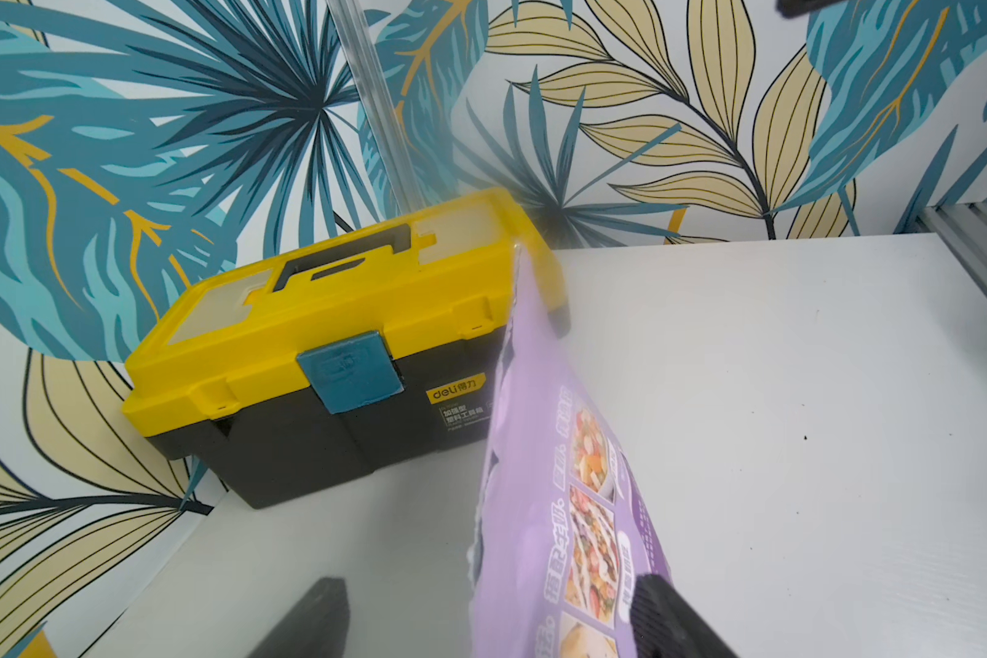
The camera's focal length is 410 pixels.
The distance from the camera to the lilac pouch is 0.15 m.
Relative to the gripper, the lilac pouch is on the right.
